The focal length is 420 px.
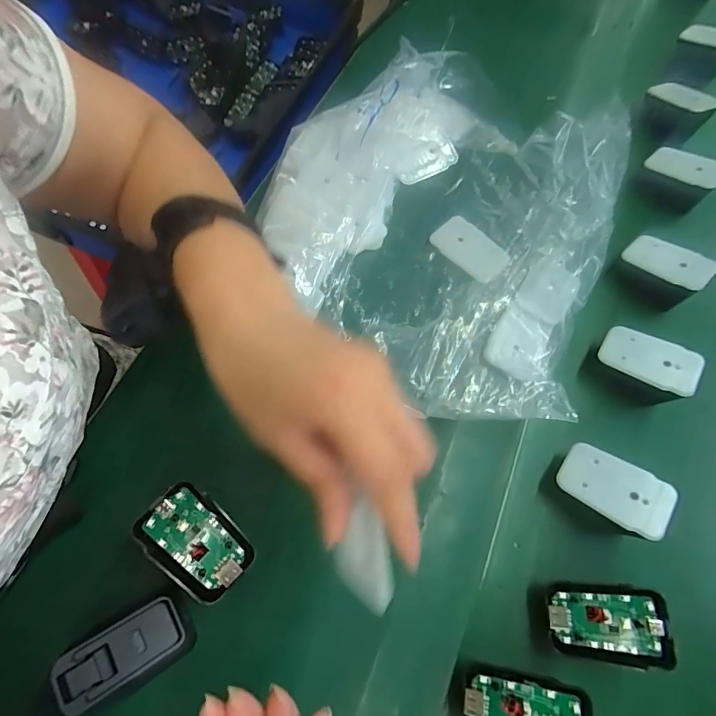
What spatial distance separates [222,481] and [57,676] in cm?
12.9

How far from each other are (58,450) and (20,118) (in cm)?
15.0

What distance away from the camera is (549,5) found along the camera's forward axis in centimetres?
69.3

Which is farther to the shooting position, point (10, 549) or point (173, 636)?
point (173, 636)

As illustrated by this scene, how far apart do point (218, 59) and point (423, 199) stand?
499 mm

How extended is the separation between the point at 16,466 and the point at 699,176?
562 mm

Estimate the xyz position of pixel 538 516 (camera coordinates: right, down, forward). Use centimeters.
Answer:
(13.6, 11.9, 31.6)

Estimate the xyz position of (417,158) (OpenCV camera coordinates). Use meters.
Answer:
(0.058, -0.193, 0.408)

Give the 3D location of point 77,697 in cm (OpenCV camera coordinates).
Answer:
(-14.7, 17.8, 22.0)

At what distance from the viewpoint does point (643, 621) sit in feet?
0.846

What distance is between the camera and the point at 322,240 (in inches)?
13.40

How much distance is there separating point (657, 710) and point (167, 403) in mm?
557

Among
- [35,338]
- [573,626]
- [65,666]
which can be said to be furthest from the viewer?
[573,626]

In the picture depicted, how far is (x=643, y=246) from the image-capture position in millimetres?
374

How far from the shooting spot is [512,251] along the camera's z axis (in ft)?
1.247

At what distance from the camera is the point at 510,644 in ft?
0.905

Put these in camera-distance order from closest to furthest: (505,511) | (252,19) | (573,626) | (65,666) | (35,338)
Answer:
(35,338) → (65,666) → (573,626) → (505,511) → (252,19)

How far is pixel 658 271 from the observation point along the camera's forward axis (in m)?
0.361

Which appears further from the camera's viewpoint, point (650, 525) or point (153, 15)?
point (153, 15)

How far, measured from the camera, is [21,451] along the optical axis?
0.171 m

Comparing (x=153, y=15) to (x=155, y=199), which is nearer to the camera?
(x=155, y=199)

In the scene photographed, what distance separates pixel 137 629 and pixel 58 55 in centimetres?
30.5

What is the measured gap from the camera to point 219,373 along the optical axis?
0.631 feet
